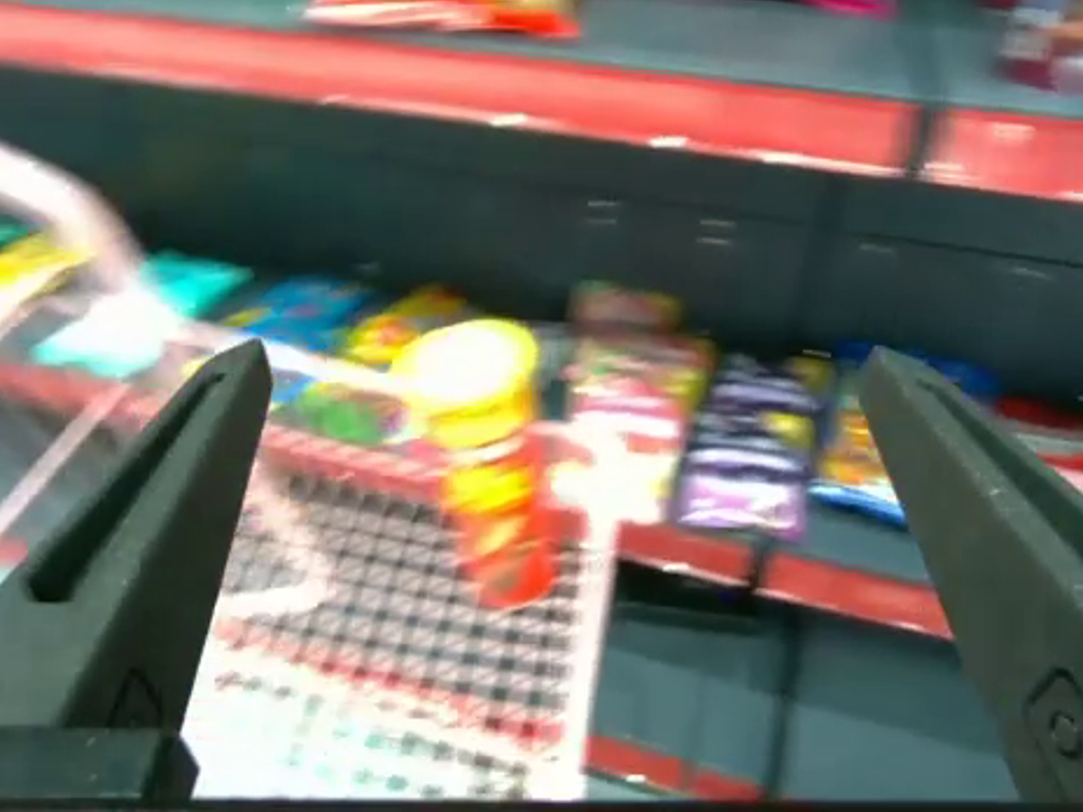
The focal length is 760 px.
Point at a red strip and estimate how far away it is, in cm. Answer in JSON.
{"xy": [822, 131], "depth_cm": 41.9}
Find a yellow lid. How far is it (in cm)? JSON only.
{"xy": [463, 367], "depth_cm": 41.7}
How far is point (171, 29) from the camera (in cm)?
54.7
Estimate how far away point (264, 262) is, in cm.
104.9
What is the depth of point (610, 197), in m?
0.823
